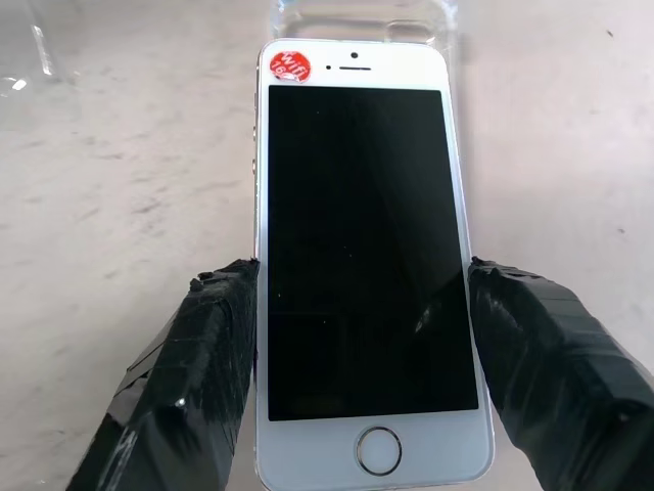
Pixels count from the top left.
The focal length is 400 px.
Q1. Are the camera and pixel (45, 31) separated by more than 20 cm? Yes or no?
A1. no

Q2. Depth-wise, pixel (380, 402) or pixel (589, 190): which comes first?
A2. pixel (380, 402)

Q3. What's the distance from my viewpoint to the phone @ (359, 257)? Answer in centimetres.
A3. 10.2

